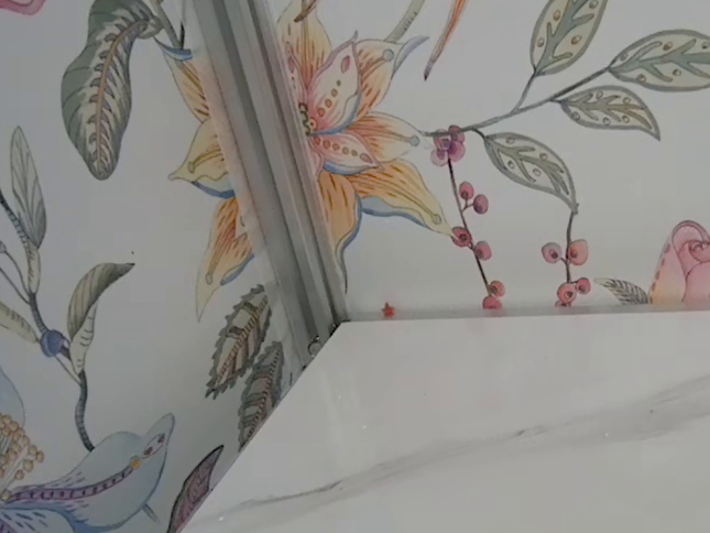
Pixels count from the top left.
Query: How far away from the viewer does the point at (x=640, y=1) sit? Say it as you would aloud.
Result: forty-four centimetres
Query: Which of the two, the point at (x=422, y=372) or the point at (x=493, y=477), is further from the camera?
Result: the point at (x=422, y=372)
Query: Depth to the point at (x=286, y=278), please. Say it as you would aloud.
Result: fifty-seven centimetres
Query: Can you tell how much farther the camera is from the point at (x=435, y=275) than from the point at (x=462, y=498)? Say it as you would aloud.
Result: twenty-two centimetres
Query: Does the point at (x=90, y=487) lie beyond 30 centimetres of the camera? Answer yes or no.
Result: yes
